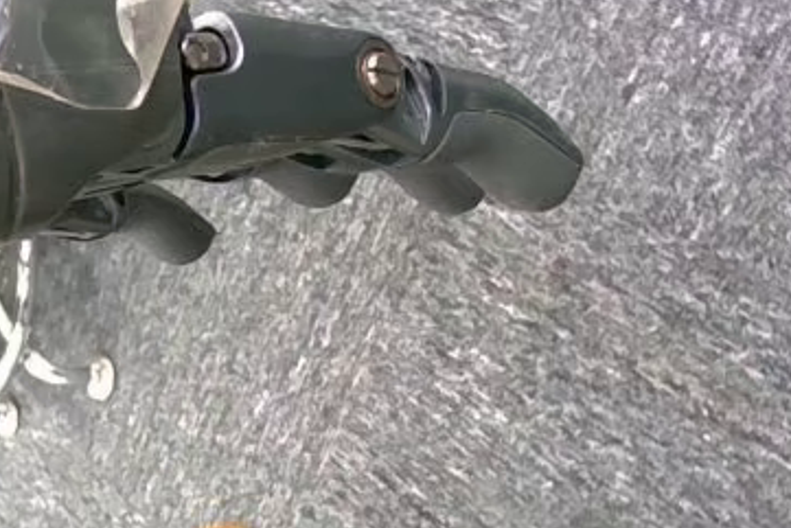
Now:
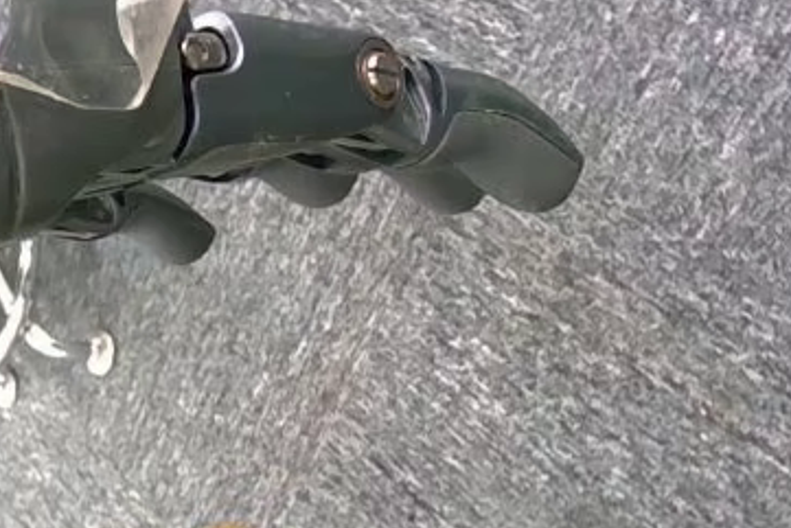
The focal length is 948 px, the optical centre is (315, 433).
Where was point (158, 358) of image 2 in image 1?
[159, 381]
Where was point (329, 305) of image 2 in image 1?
[327, 321]
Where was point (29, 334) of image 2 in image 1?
[29, 361]
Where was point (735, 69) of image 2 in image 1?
[721, 70]
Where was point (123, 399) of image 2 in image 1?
[125, 423]
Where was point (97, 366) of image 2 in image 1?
[98, 392]
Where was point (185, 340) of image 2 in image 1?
[184, 362]
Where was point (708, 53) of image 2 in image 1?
[694, 56]
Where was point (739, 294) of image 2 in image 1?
[735, 293]
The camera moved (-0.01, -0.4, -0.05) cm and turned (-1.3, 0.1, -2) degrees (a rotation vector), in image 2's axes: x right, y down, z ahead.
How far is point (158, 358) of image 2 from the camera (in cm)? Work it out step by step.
Match in image 1: (159, 381)
Lens distortion: small
Without the rotation = (159, 381) rotated by (1.3, -0.1, 2) degrees = (159, 354)
Disparity in y = 354 - 358 = -4 px, too small to triangulate
Depth by eye ≈ 82.4 cm
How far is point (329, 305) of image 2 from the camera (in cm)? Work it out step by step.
Match in image 1: (327, 321)
Lens distortion: small
Without the rotation = (327, 321) rotated by (1.3, -0.1, 2) degrees = (330, 300)
Disparity in y = 300 - 305 = -5 px, too small to triangulate
Depth by eye ≈ 68.8 cm
